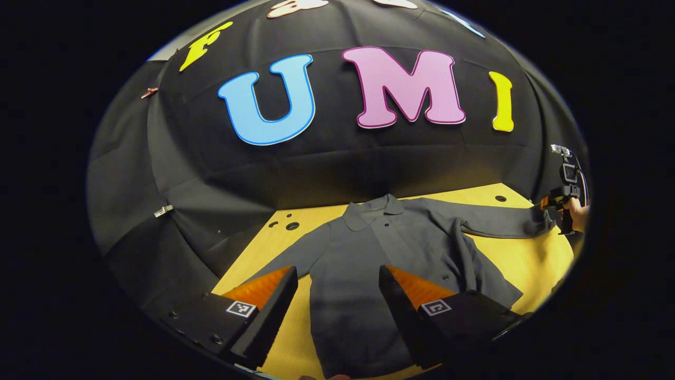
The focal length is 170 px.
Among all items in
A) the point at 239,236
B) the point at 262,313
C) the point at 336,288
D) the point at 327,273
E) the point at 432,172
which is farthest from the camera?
the point at 239,236

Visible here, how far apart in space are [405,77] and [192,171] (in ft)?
3.00

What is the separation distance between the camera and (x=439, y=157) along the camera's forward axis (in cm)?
47.8

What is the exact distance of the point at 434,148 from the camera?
45.9cm

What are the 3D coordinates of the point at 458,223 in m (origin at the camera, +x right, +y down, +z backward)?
(0.350, 0.097, -0.385)

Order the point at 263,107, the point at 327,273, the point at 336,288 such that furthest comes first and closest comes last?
the point at 263,107 → the point at 327,273 → the point at 336,288

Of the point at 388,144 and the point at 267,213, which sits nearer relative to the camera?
the point at 388,144

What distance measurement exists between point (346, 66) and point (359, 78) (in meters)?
0.06

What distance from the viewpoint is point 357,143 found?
481 millimetres

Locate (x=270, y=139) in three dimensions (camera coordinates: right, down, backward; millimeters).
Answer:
(-209, -196, -480)

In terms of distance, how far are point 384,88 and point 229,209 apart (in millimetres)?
816

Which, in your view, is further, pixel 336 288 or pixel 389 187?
pixel 389 187

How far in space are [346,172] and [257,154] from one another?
0.32 metres

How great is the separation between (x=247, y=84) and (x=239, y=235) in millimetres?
740

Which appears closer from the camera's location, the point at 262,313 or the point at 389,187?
the point at 262,313

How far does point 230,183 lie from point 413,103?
745 millimetres

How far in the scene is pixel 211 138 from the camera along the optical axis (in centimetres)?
48.3

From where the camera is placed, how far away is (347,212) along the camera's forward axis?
60.6cm

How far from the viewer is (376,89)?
0.36m

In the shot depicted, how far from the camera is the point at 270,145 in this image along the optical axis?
0.50 meters

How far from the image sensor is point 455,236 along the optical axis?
33.9 centimetres

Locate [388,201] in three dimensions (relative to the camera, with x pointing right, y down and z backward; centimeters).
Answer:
(18.8, 3.2, -58.8)

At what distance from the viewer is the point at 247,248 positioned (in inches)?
20.32
